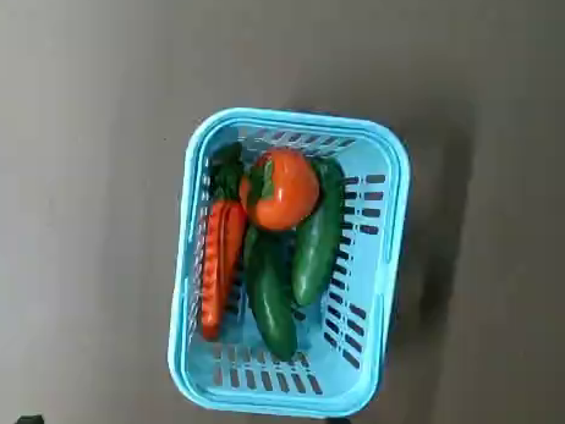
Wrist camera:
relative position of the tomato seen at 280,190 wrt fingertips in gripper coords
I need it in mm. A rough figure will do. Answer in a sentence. The TCP reaches the tomato seen at 280,190 after a tool-frame translation of 75mm right, 83mm up and 340mm forward.
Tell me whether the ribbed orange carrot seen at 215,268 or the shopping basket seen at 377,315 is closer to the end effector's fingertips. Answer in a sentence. Of the two candidates, the ribbed orange carrot seen at 215,268 and the shopping basket seen at 377,315, the one nearest the TCP is the shopping basket.
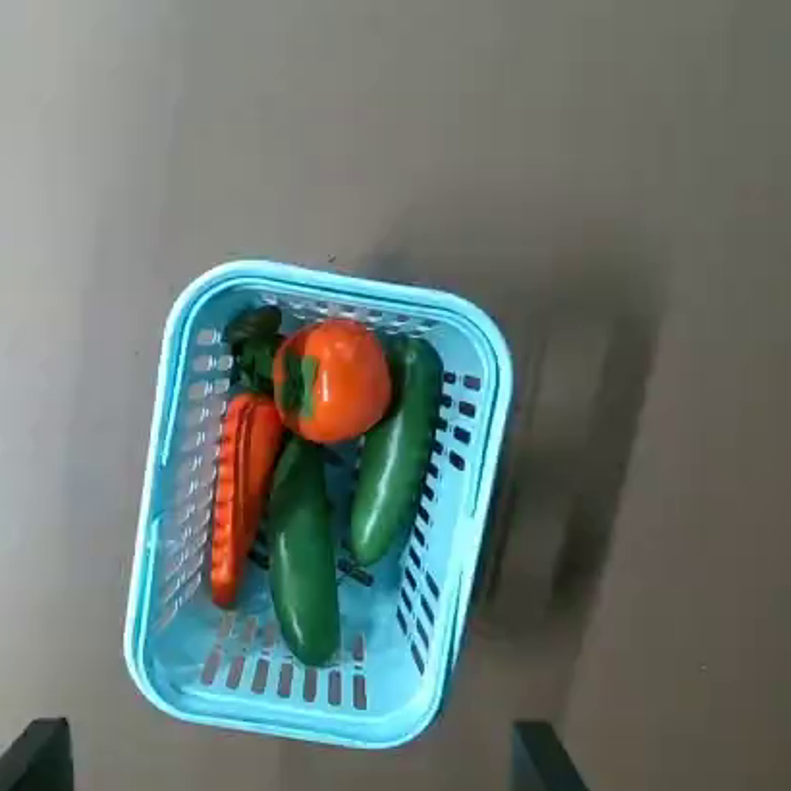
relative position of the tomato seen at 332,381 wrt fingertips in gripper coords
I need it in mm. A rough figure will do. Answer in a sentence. The TCP reaches the tomato seen at 332,381 after a tool-frame translation of 4mm right, 71mm up and 342mm forward.
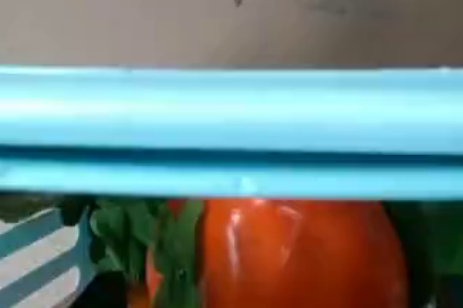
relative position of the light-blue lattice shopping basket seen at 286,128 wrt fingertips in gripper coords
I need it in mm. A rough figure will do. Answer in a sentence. The TCP reaches the light-blue lattice shopping basket seen at 286,128 after a tool-frame translation of 5mm right, 60mm up and 85mm back.
